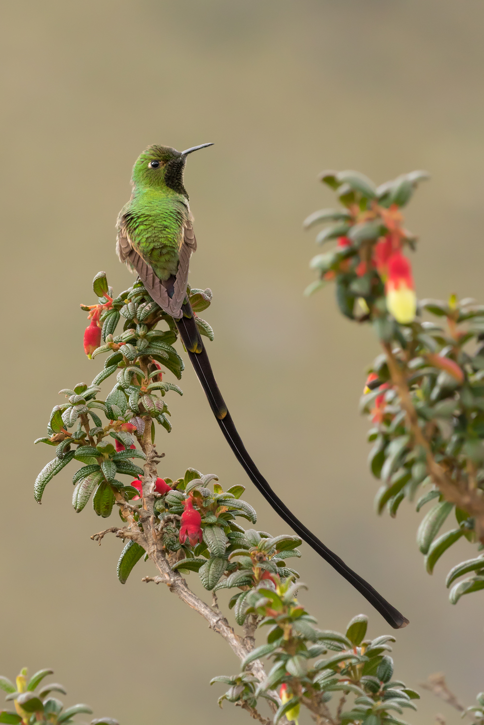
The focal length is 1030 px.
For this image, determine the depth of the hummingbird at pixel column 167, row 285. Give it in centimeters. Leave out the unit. 37.9
